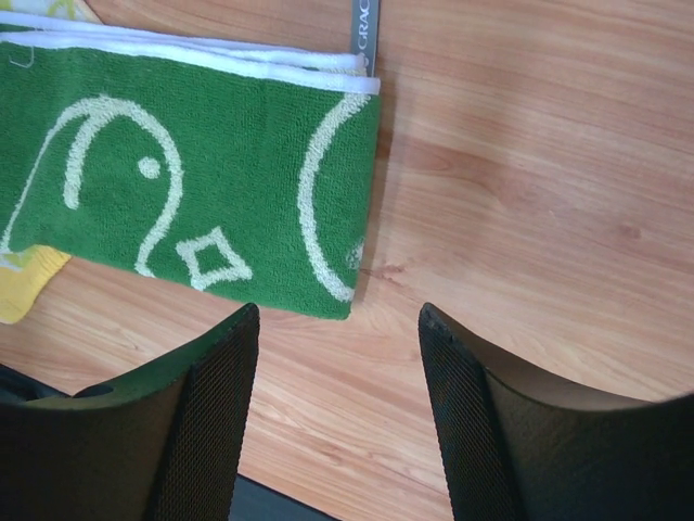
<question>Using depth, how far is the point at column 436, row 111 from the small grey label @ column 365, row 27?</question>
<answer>Approximately 47 mm.</answer>
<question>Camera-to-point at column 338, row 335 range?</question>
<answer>244 mm, roughly.</answer>
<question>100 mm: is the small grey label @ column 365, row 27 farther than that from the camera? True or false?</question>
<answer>True.</answer>
